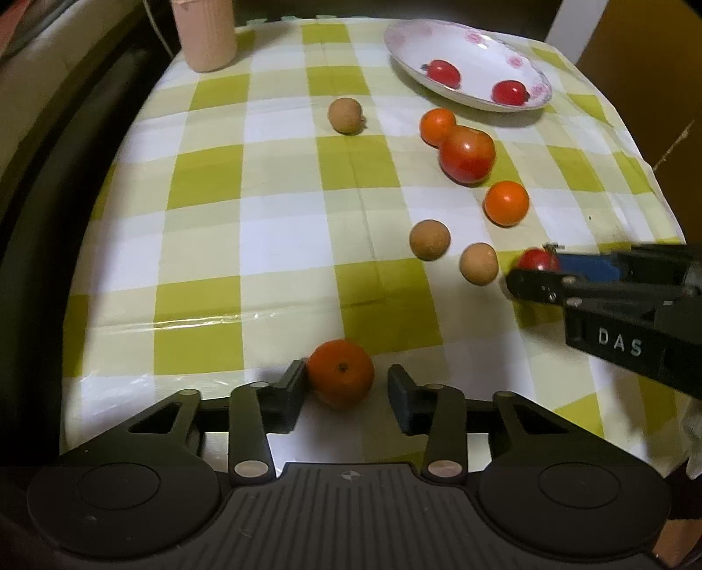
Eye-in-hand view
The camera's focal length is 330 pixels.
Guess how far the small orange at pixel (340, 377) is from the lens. The scene depth at the small orange at pixel (340, 377) is 14.0 centimetres.
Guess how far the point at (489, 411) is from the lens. The scene depth at the point at (489, 411) is 9.0 centimetres.
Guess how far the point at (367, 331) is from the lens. The scene depth at the point at (367, 331) is 18.2 centimetres.
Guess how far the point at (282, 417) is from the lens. The scene depth at the point at (282, 417) is 10.1 centimetres.
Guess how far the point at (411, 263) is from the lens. The scene depth at the point at (411, 263) is 20.0 centimetres.
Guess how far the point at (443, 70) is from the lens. The scene depth at the point at (443, 70) is 24.5 centimetres.
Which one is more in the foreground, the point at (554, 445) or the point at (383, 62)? Comparing how far the point at (554, 445) and the point at (383, 62) are from the camera, the nearer is the point at (554, 445).
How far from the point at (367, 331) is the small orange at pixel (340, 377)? distance from the small orange at pixel (340, 377) to the point at (367, 331) is roughly 4.7 centimetres
